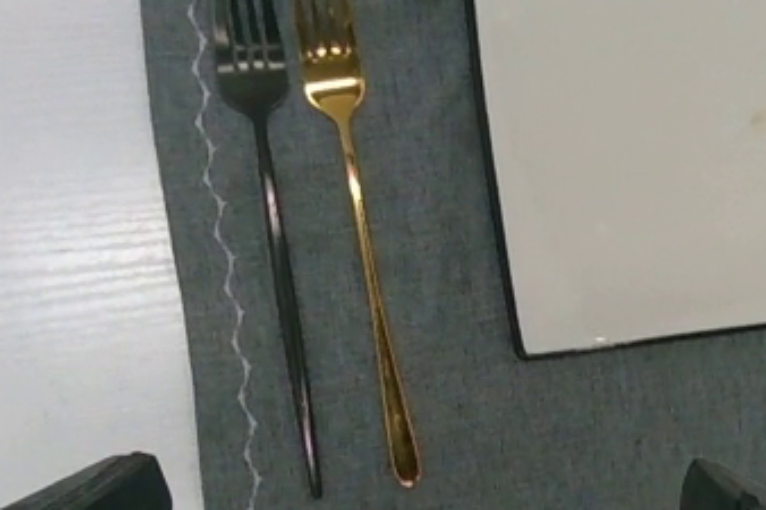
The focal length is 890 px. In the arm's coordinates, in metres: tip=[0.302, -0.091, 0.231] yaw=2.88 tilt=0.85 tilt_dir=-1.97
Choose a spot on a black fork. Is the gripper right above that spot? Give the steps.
Black fork: pixel (252, 82)
Going straight down, the gripper lands at: (359, 387)
Gap right in the picture ~ -0.043 m
Gap up in the picture ~ 0.122 m
Picture right, in the arm's axes = (cos(yaw), sin(yaw)) = (cos(2.88), sin(2.88)) = (-0.966, 0.259)
Picture up, in the arm's axes = (-sin(yaw), cos(yaw)) = (-0.259, -0.966)
Move = gap right * picture right + gap up * picture up = -0.043 * (-0.966, 0.259) + 0.122 * (-0.259, -0.966) = (0.010, -0.129) m
New position = tip + move = (0.302, -0.091) + (0.010, -0.129) = (0.312, -0.220) m
Length of the move = sqrt(0.010**2 + (-0.129)**2) = 0.129 m
Lined up (within 0.02 m)? 0.129 >= 0.02, so no
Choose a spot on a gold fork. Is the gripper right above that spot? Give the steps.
Gold fork: pixel (334, 82)
Going straight down, the gripper lands at: (359, 387)
Gap right in the picture ~ -0.011 m
Gap up in the picture ~ 0.123 m
Picture right, in the arm's axes = (cos(yaw), sin(yaw)) = (cos(2.88), sin(2.88)) = (-0.966, 0.259)
Picture up, in the arm's axes = (-sin(yaw), cos(yaw)) = (-0.259, -0.966)
Move = gap right * picture right + gap up * picture up = -0.011 * (-0.966, 0.259) + 0.123 * (-0.259, -0.966) = (-0.021, -0.122) m
New position = tip + move = (0.302, -0.091) + (-0.021, -0.122) = (0.281, -0.213) m
Length of the move = sqrt((-0.021)**2 + (-0.122)**2) = 0.124 m
Lined up (within 0.02 m)? 0.124 >= 0.02, so no
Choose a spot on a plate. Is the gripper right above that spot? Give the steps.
Plate: pixel (717, 3)
Going straight down, the gripper lands at: (359, 387)
Gap right in the picture ~ 0.149 m
Gap up in the picture ~ 0.162 m
Picture right, in the arm's axes = (cos(yaw), sin(yaw)) = (cos(2.88), sin(2.88)) = (-0.966, 0.259)
Picture up, in the arm's axes = (-sin(yaw), cos(yaw)) = (-0.259, -0.966)
Move = gap right * picture right + gap up * picture up = 0.149 * (-0.966, 0.259) + 0.162 * (-0.259, -0.966) = (-0.186, -0.118) m
New position = tip + move = (0.302, -0.091) + (-0.186, -0.118) = (0.116, -0.209) m
Length of the move = sqrt((-0.186)**2 + (-0.118)**2) = 0.220 m
Lined up (within 0.02 m)? 0.220 >= 0.02, so no
